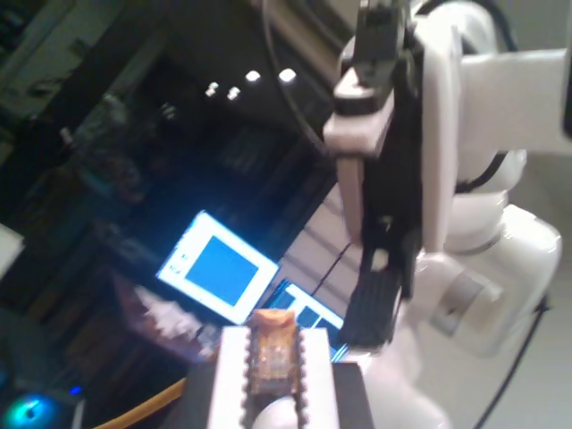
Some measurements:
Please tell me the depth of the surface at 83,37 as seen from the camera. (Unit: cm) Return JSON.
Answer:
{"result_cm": 276.4}
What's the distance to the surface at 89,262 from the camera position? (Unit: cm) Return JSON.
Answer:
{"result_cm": 227.3}
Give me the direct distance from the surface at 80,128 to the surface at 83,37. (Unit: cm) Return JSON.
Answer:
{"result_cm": 49.0}
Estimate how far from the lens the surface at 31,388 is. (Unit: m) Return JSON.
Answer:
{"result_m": 1.618}
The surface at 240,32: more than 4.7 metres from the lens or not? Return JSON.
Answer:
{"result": false}
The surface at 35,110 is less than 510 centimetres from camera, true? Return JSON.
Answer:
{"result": true}
